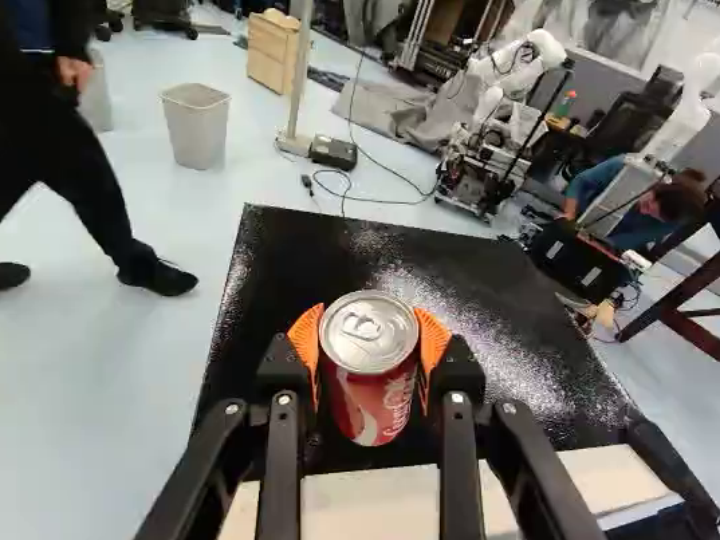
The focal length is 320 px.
Roughly how far is the point at (684,488) from the point at (353,40) in the actual scene? A rough figure will do. Answer: 8.0 m
distance from camera to the point at (684,488)? A rough figure will do. Answer: 0.3 m
Determine the distance from the point at (137,94) to the point at (52,483). A rough figure will do. Answer: 2.6 m
How much larger is the depth of the point at (353,40) than that of the point at (137,94)? A rough figure will do. Answer: 4.2 m
